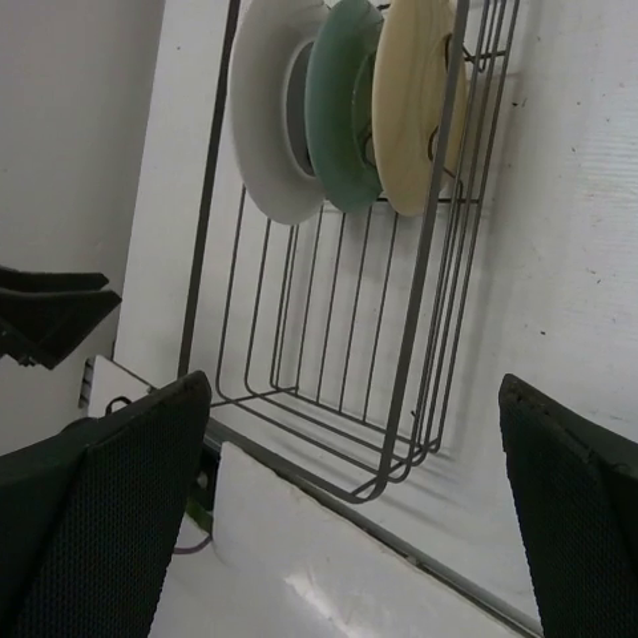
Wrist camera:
Please estimate how far the teal plate at pixel 338,93 lies ahead of the gripper tips along its pointing axis. Answer in millimetres. Digits only.
=> 256
Please estimate how far the white plate at pixel 275,33 lies ahead of the gripper tips along its pointing axis. Answer in millimetres. Digits only.
=> 299
Please estimate how far the tan plate at pixel 408,87 lies ahead of the gripper tips along its pointing axis. Answer in millimetres. Digits only.
=> 222
Right or left: which way to slide the gripper toward the teal plate at pixel 338,93?
=> left
